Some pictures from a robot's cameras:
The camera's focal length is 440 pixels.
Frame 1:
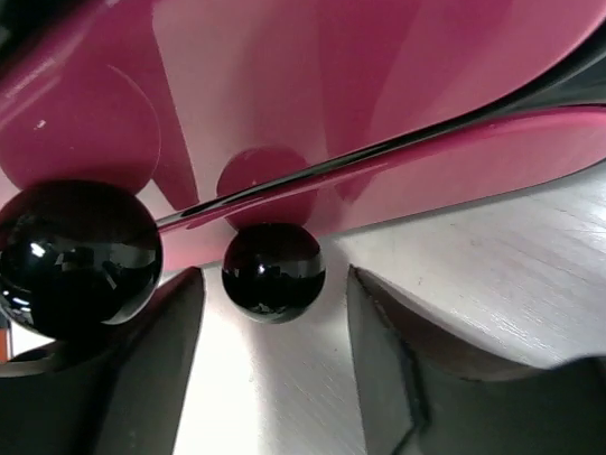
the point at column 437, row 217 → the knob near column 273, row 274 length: 57 mm.
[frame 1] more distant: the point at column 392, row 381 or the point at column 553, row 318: The point at column 553, row 318.
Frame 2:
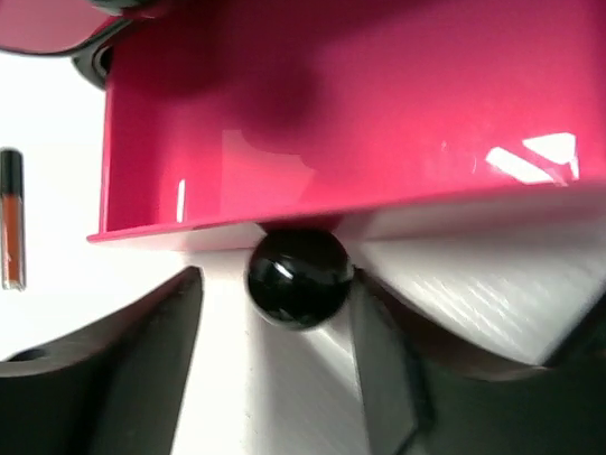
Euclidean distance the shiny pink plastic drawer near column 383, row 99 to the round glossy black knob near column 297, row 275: 65 mm.
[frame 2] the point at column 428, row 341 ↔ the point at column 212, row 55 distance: 148 mm.
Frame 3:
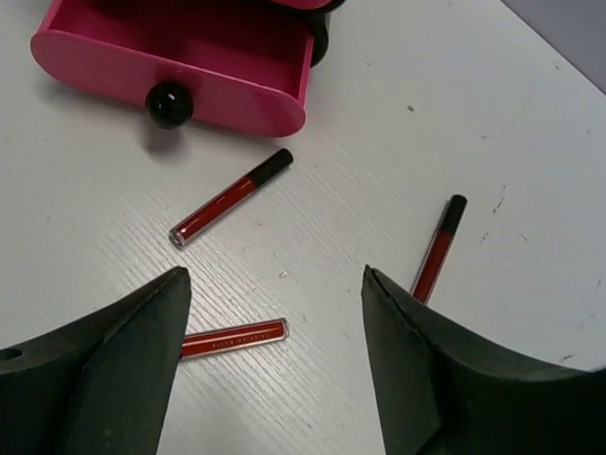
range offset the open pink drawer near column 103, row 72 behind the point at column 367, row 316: 136 mm.
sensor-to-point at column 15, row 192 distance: 266 mm.
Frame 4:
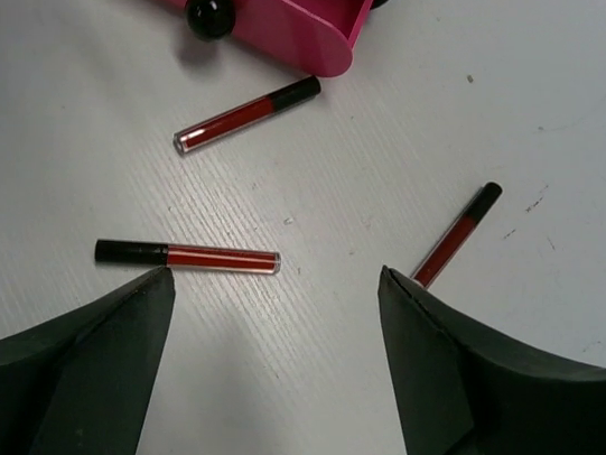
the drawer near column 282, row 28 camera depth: 269 mm.
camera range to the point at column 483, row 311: 309 mm.
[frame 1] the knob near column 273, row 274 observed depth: 114 mm.
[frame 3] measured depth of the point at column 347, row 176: 341 mm.
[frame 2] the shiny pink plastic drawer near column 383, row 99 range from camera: 140 mm.
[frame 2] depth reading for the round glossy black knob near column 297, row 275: 115 mm.
